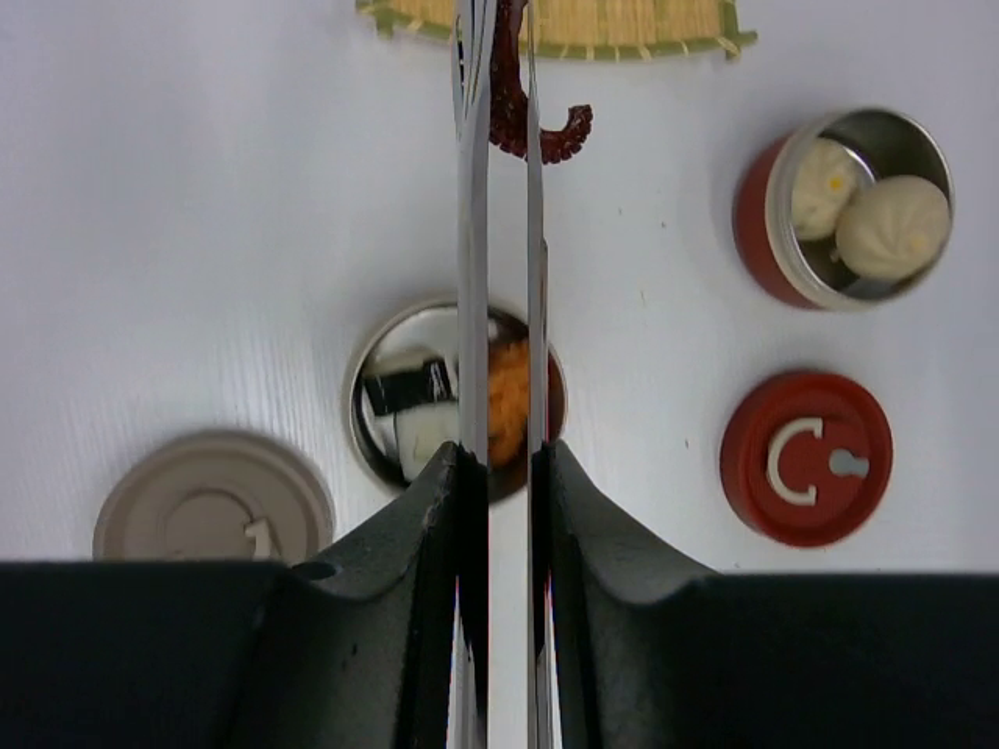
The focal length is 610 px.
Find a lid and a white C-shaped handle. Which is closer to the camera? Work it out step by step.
Lid: at (220, 495), depth ~ 31.8 cm
White C-shaped handle: at (796, 428), depth ~ 38.5 cm
Depths: 31.8 < 38.5
Closer: lid
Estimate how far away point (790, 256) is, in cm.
33.9
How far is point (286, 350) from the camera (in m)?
0.33
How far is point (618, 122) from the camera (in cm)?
36.2
